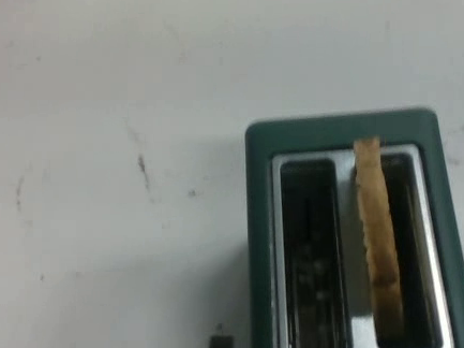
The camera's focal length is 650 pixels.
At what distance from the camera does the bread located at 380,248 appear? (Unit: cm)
33.0 centimetres.
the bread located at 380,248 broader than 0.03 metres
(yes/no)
No.
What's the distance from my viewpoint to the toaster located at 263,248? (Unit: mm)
391 millimetres.
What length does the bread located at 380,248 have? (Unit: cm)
11.4 centimetres.
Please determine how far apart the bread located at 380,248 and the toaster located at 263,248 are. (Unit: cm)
8.6 centimetres.
